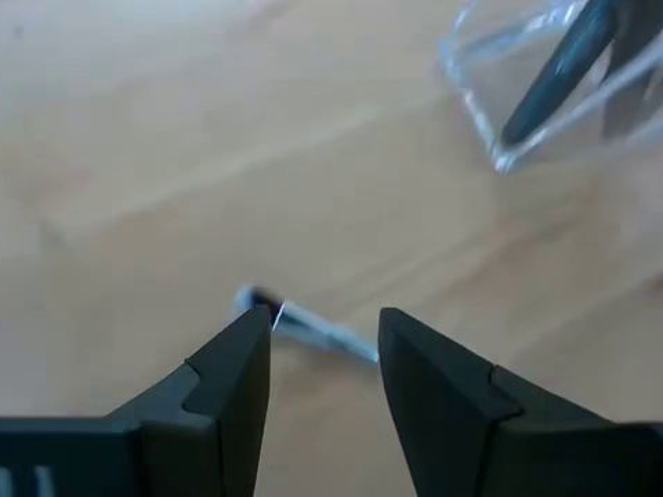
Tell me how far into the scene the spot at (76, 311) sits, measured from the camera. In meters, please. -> roughly 0.121 meters
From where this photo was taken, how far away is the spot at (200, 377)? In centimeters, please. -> roughly 6.6 centimeters
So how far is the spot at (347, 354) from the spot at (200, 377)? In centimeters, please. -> roughly 7.5 centimeters
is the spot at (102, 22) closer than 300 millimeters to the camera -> yes
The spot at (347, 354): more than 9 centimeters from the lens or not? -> yes
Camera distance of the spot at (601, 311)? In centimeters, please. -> roughly 16.1 centimeters
